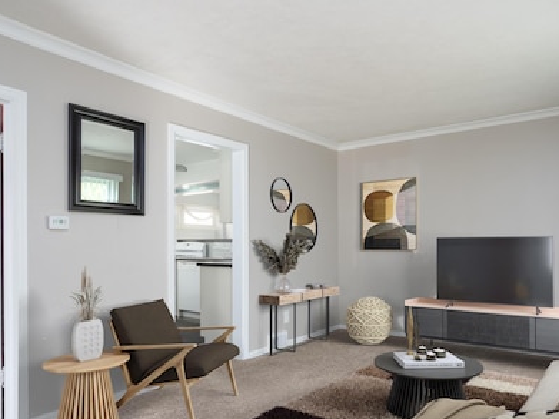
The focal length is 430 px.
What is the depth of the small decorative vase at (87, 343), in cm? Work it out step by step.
Edges: (87, 320), (87, 360)
Physical size ≈ 25.6 cm
Size in pixels = 360 - 320 = 40 px
Depth = focal length · physical size / size in pixels = 430 · 25.6 / 40 = 275.2 cm
